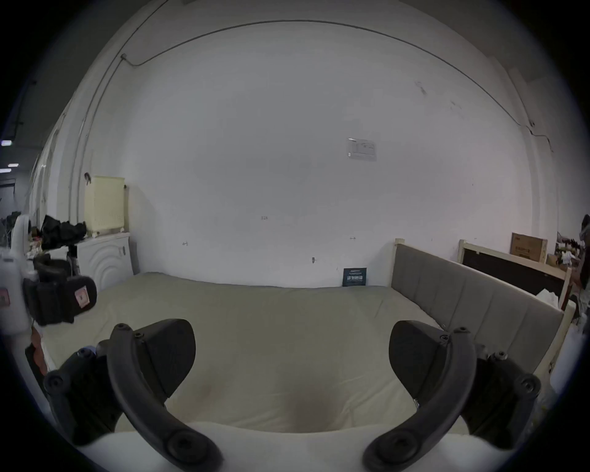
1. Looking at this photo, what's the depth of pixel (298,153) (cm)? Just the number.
107.4
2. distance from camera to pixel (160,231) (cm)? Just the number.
116.3
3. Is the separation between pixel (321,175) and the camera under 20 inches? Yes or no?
no
